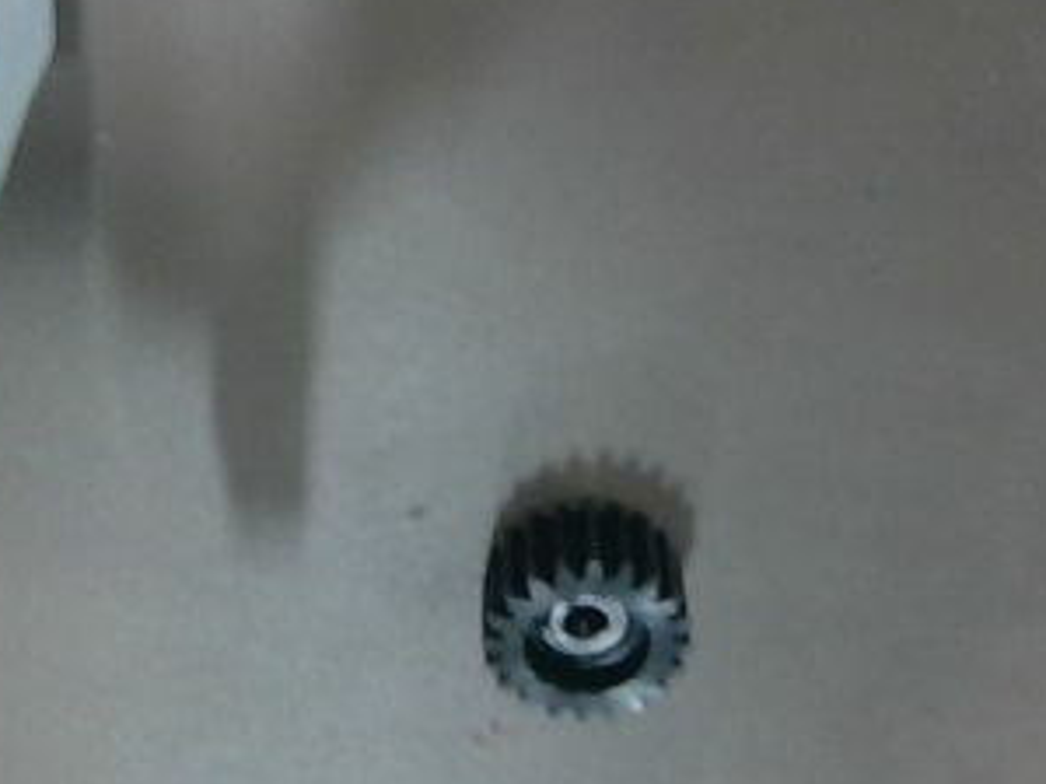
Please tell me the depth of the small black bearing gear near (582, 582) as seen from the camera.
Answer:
18.4 centimeters
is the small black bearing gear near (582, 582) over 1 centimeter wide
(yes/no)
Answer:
Yes
